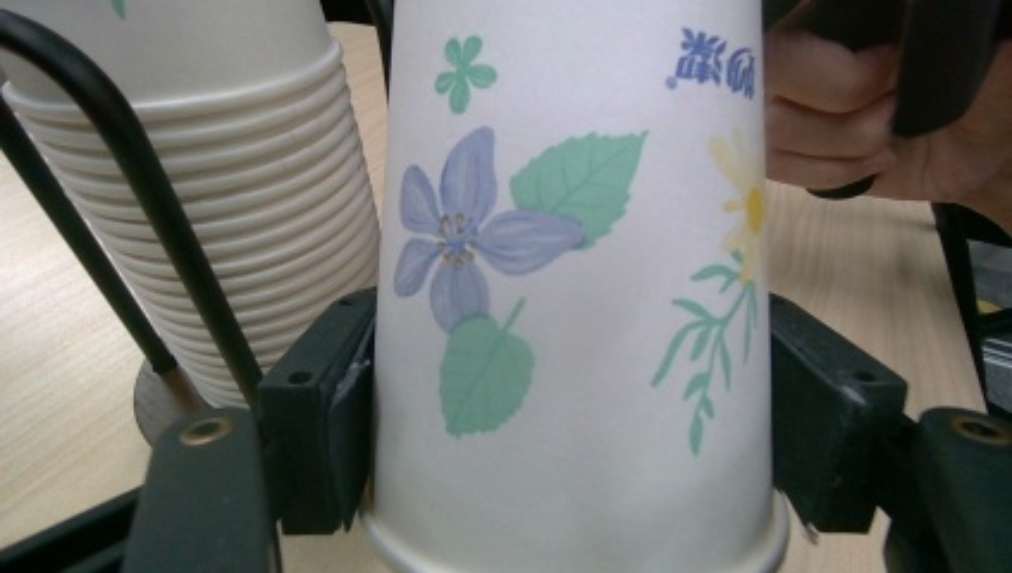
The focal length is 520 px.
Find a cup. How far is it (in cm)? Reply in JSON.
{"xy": [574, 275], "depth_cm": 5.2}
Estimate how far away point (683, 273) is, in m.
0.053
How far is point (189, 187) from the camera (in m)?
0.111
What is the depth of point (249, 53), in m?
0.106
